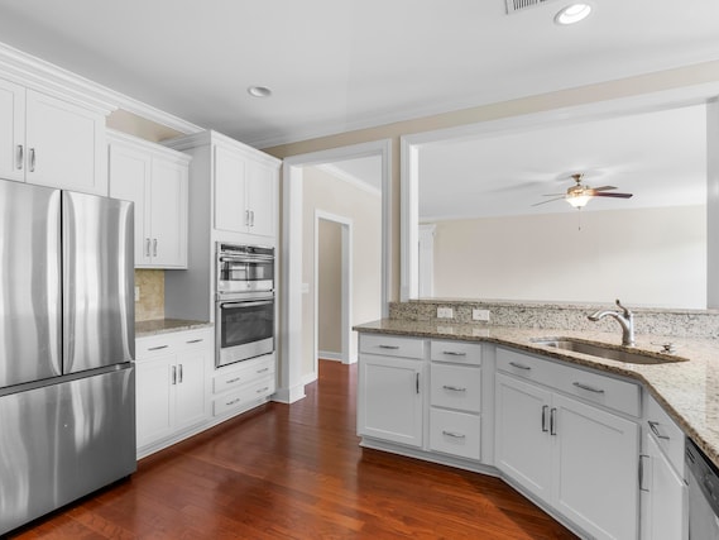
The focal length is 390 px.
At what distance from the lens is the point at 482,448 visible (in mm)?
2477

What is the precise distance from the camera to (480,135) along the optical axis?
308cm

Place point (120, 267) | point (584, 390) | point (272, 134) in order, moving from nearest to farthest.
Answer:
point (584, 390) → point (120, 267) → point (272, 134)

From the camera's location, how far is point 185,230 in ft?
10.7

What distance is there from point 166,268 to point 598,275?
7.58 meters

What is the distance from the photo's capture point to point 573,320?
2686 mm

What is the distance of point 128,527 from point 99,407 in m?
0.66

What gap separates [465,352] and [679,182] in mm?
5409

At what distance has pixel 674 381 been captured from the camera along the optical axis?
1.44m

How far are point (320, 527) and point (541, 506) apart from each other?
1201 millimetres

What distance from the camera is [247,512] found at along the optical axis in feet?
6.88

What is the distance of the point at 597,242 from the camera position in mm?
7574

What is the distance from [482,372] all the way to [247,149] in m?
2.71

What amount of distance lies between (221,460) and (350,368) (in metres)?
2.75

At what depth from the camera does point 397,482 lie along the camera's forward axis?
95.1 inches

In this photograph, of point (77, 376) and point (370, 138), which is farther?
point (370, 138)

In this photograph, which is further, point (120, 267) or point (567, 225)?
point (567, 225)

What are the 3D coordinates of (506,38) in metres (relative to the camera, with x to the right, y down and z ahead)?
(0.86, -1.36, 2.30)

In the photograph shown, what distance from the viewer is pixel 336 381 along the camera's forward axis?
467cm

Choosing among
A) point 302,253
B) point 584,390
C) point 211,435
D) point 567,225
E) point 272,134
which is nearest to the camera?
point 584,390

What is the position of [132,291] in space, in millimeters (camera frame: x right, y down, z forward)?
(-1427, 134, 2431)

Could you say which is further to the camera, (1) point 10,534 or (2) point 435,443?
(2) point 435,443

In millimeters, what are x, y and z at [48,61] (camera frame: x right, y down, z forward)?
(-2010, -1348, 2503)
